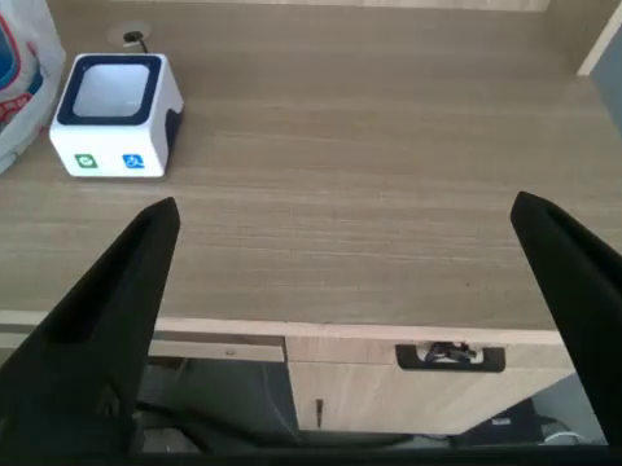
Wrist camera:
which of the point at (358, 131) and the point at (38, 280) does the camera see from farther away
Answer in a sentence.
It would be the point at (358, 131).
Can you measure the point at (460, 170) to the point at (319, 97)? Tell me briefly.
Looks like 18.8 cm.
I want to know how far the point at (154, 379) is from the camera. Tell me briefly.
Approximately 99.0 cm.
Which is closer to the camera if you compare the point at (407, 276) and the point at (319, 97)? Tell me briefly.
Closer: the point at (407, 276)
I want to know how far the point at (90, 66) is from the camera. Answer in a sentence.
The depth is 42.7 cm.
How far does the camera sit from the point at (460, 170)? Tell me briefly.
Maybe 45.0 cm.
